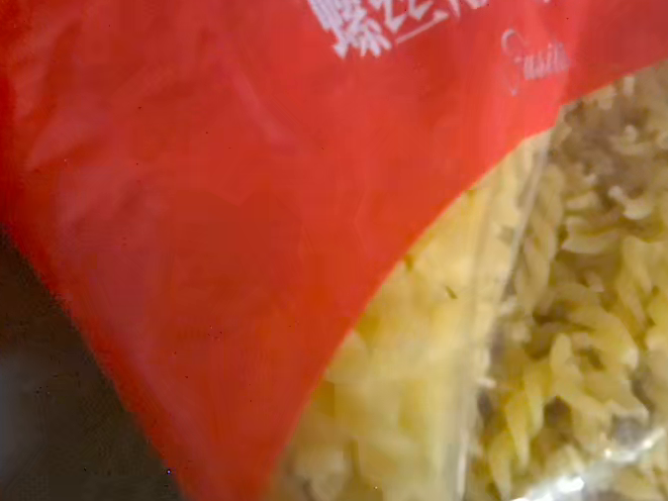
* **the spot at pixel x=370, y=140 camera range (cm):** 8.5
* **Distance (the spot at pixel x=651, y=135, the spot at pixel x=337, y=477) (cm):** 9.0
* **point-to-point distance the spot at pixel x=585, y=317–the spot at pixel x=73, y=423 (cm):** 8.8
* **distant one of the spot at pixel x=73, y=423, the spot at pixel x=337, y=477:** spot at pixel x=73, y=423
